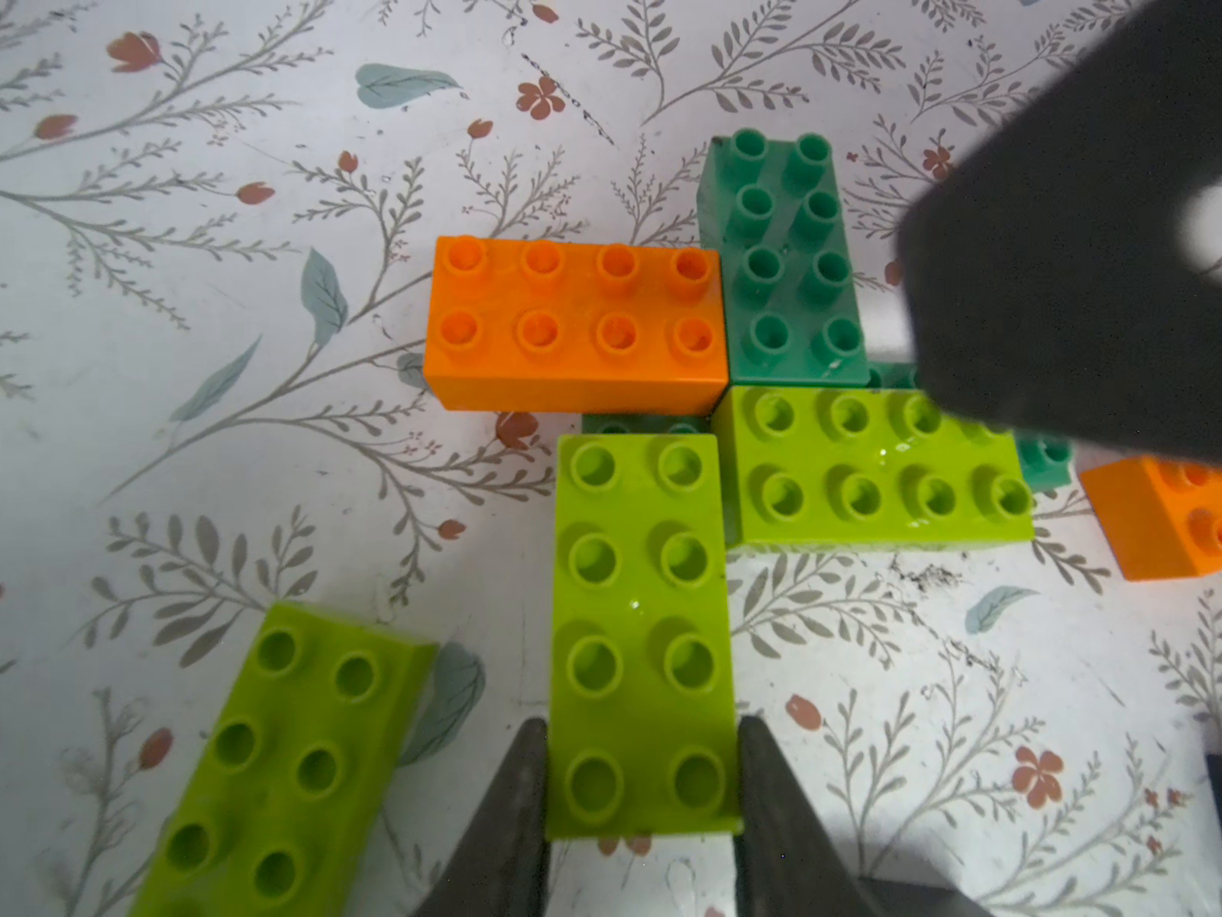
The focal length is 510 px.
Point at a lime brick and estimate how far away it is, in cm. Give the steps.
Position in the image: (643, 627)
Edge pixels: (553, 637), (728, 633)
Size in pixels = sqrt((728 - 553)^2 + (637 - 633)^2) = 175 px
Actual size: about 2.9 cm
Distance = focal length * actual size / size in pixels = 510 * 2.9 / 175 = 8.5 cm
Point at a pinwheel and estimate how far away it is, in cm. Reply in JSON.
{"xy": [778, 316], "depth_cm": 11.3}
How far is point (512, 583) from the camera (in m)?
0.126
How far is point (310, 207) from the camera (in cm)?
14.9
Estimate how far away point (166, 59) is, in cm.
15.9
